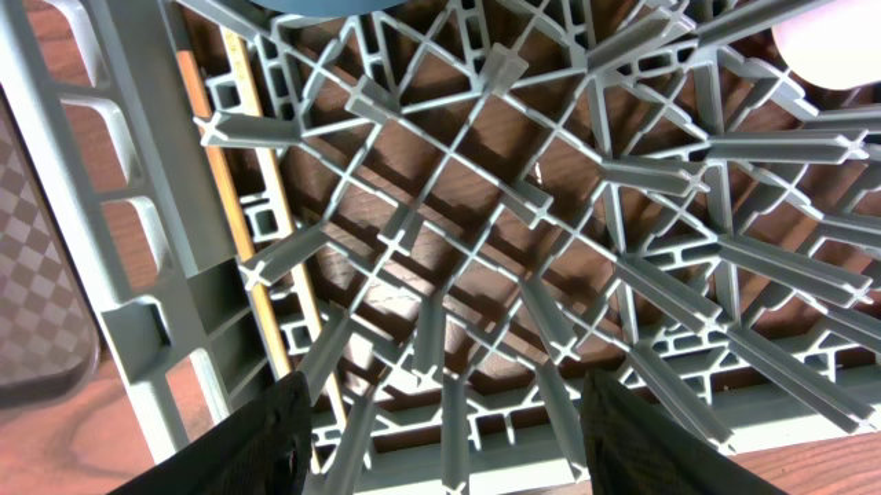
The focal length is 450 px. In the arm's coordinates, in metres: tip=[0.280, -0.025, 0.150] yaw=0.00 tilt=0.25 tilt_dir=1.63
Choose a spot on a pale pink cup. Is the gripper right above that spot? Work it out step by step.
Pale pink cup: at (840, 40)
Where the gripper would land: (442, 255)
Offset right in the image ≈ 0.165 m
Offset up in the image ≈ 0.104 m
Image right, in the arm's axes = (cos(yaw), sin(yaw)) = (cos(0.00), sin(0.00)) = (1.000, 0.000)
Image up, in the arm's axes = (-sin(yaw), cos(yaw)) = (0.000, 1.000)
Move = offset right · image right + offset up · image up = 0.165 · (1.000, 0.000) + 0.104 · (0.000, 1.000) = (0.165, 0.104) m
New position = tip + move = (0.280, -0.025) + (0.165, 0.104) = (0.445, 0.079) m
Distance to move = √(0.165² + 0.104²) = 0.195 m
Lined up (within 0.02 m)? 0.195 ≥ 0.02, so no
